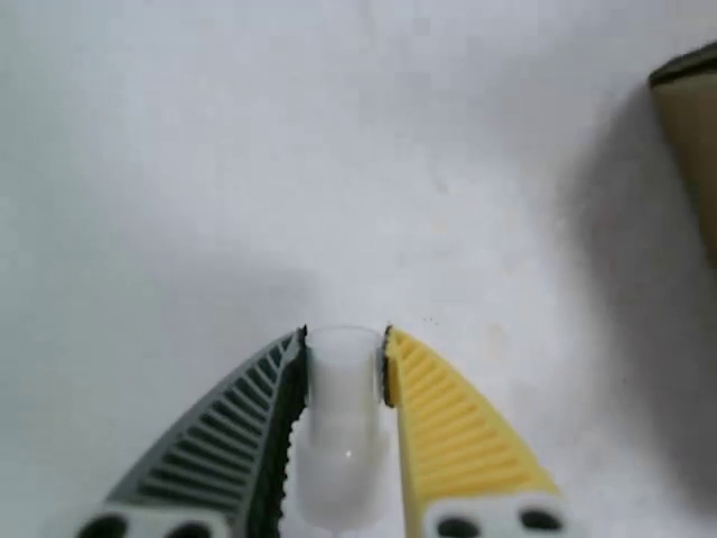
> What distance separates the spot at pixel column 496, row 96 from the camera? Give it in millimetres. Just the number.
139
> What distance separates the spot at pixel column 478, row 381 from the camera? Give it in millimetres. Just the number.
160
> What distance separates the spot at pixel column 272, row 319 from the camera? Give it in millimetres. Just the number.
162
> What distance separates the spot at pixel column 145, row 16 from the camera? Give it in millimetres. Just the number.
143
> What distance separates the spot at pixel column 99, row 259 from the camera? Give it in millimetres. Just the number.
163
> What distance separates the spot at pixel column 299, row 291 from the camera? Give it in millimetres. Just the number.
159
